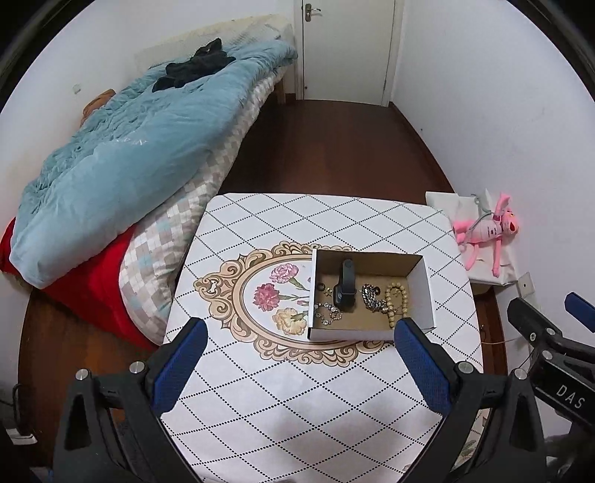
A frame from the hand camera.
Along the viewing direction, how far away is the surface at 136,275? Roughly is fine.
approximately 35 centimeters
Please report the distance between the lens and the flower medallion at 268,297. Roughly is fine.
approximately 36 centimeters
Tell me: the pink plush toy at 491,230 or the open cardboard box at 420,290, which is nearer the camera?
the open cardboard box
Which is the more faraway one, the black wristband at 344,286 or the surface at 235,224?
the surface at 235,224
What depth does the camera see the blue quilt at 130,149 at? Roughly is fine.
approximately 35 centimeters
